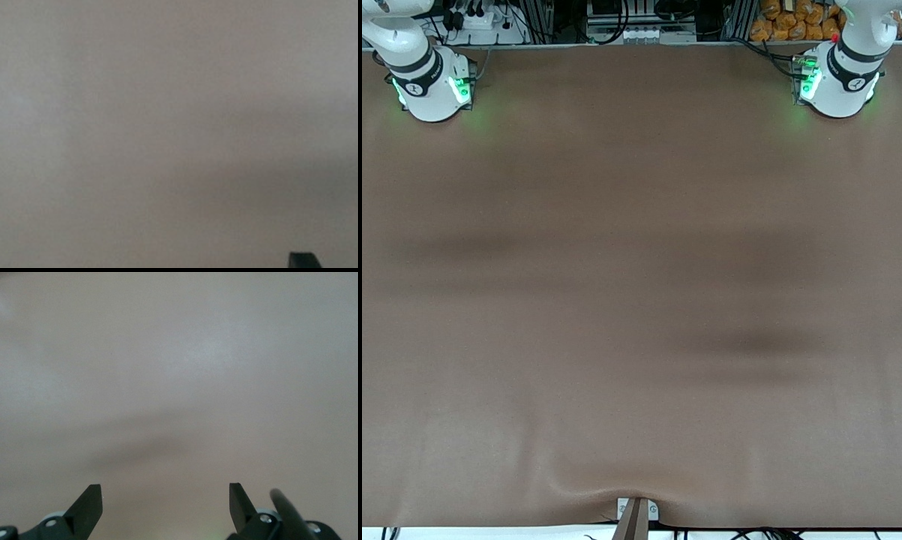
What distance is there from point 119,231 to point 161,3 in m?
0.242

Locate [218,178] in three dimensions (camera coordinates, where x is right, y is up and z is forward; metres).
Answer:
(0.041, -0.046, 0.544)

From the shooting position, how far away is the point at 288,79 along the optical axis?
54.5 cm

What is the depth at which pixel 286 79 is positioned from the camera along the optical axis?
21.47 inches

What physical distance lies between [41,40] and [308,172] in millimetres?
313

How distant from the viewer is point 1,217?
0.527 m

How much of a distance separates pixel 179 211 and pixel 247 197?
7.4 centimetres

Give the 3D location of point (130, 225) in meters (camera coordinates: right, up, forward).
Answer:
(-0.051, -0.093, 0.538)

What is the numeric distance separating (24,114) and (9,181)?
0.070m

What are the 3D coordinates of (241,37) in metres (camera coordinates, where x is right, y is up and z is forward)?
(0.066, 0.103, 0.539)

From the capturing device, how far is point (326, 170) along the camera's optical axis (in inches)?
21.77

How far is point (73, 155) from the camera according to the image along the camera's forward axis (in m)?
0.530

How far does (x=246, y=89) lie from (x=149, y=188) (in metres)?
0.145

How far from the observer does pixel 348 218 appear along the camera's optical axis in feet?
1.827

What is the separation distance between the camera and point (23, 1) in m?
0.519

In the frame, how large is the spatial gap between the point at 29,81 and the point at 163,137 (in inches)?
5.90

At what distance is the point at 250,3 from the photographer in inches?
21.20

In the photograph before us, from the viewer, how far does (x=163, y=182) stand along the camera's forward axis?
53.9 cm
